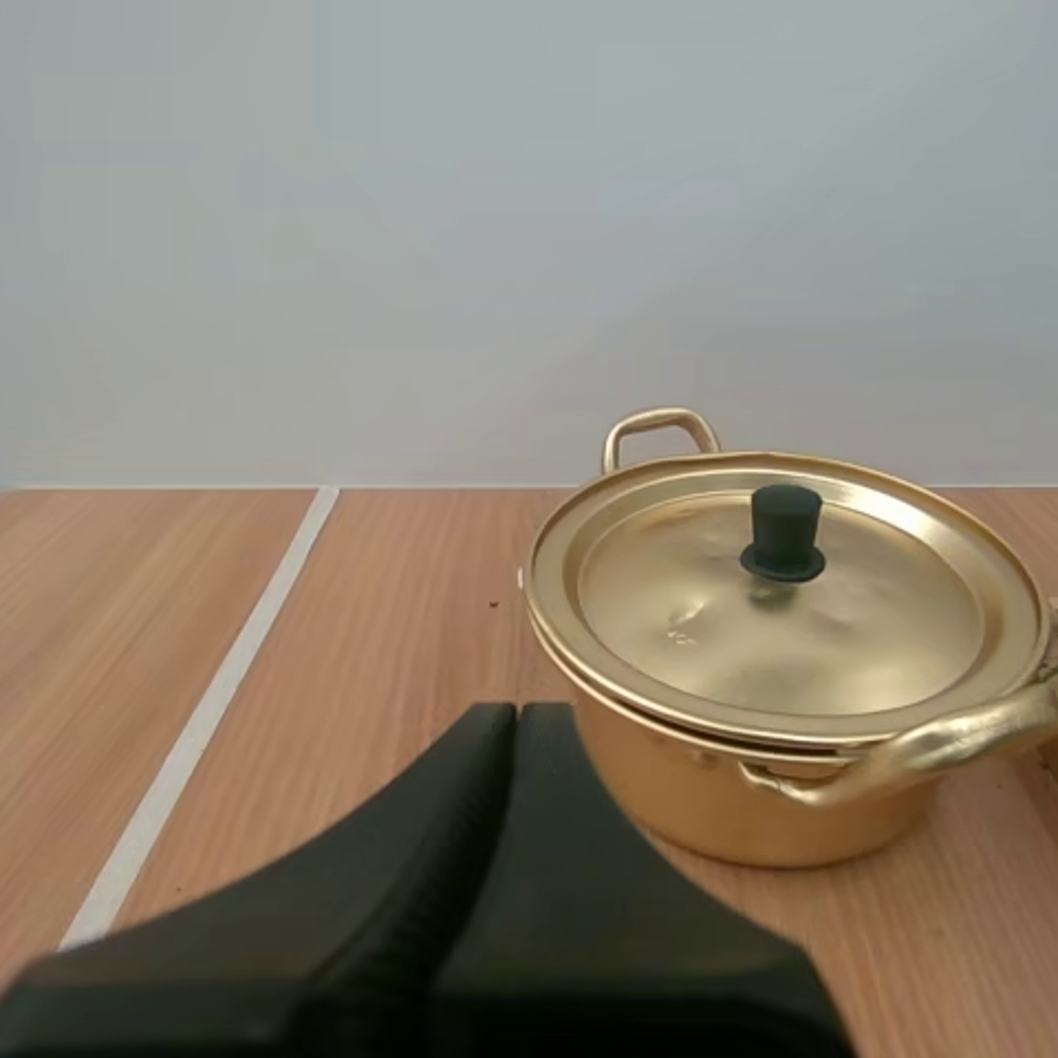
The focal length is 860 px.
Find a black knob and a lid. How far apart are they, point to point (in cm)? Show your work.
Black knob: pixel (781, 552), depth ≈ 27.6 cm
Lid: pixel (829, 607), depth ≈ 26.7 cm
Difference in the image plane ≈ 2.2 cm
Depth difference = 27.6 - 26.7 = 0.9 cm
Distance = √(difference in the image plane² + depth difference²) = √(2.2² + 0.9²) = 2.4 cm
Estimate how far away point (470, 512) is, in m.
0.47
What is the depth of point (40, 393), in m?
0.46
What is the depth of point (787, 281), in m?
0.44
